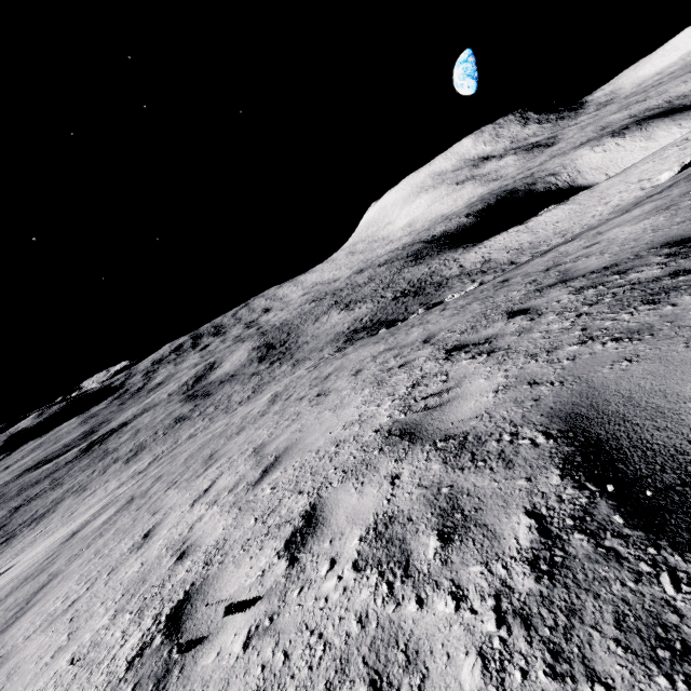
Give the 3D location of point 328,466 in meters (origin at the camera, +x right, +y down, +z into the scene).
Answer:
(-0.16, 1.20, 3.41)

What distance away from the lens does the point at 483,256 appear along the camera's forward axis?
51.0m

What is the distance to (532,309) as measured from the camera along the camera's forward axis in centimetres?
471

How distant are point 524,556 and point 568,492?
35 centimetres

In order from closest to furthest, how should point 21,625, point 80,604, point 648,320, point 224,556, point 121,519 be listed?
1. point 648,320
2. point 224,556
3. point 80,604
4. point 21,625
5. point 121,519

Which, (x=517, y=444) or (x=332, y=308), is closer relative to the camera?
(x=517, y=444)

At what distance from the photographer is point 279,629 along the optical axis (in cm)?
169

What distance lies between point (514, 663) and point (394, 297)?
56.3 m

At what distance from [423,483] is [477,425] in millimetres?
588

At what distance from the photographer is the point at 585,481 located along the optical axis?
1.45 metres

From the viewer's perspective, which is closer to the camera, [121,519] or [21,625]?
[21,625]

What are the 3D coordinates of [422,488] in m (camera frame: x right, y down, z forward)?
(0.47, 0.86, 2.08)

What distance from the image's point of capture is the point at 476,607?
48.0 inches

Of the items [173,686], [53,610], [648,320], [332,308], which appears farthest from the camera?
[332,308]

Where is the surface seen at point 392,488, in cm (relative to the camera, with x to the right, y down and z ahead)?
(31, 95, 229)

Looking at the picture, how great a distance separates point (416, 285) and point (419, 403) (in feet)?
180

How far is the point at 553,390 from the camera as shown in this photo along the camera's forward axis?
2.30m

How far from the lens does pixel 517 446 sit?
1915 mm

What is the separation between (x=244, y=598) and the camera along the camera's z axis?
6.99ft

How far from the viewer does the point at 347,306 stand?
72750 mm

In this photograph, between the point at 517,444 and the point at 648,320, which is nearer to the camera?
the point at 517,444

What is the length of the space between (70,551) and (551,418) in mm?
12610

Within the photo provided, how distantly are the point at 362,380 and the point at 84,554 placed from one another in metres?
7.52
